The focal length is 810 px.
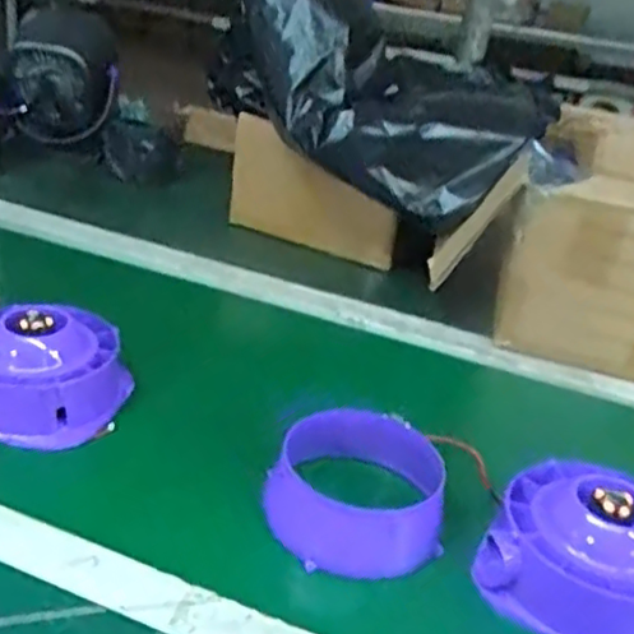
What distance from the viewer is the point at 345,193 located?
92.3 cm

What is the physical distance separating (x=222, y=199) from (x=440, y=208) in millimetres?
358

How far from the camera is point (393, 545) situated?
526mm

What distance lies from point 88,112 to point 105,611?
0.853 meters

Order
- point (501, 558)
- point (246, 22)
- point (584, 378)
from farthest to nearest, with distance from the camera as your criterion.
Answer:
point (246, 22) → point (584, 378) → point (501, 558)

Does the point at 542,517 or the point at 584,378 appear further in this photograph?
the point at 584,378

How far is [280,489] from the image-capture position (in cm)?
54.8

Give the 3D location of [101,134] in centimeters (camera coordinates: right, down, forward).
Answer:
(-29.0, -24.5, 107.6)

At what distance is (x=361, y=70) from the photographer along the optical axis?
0.893m

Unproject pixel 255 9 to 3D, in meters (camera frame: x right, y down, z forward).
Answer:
(-0.065, -0.326, 0.860)

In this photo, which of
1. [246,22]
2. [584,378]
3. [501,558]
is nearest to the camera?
[501,558]

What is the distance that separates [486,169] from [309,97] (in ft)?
0.637

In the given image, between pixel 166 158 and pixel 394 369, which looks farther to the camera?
pixel 166 158

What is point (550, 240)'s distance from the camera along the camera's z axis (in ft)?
2.492

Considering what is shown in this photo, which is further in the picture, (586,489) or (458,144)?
(458,144)

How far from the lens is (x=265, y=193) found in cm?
95.9

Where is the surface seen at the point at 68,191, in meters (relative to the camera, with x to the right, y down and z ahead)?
(-0.330, -0.166, 1.058)

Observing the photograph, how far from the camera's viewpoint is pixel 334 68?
833 mm

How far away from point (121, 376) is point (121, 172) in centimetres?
49.9

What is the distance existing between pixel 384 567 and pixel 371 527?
3.9 cm

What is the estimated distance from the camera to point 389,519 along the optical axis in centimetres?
51.7

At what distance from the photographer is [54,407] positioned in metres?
0.602

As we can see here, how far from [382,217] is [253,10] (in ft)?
0.860
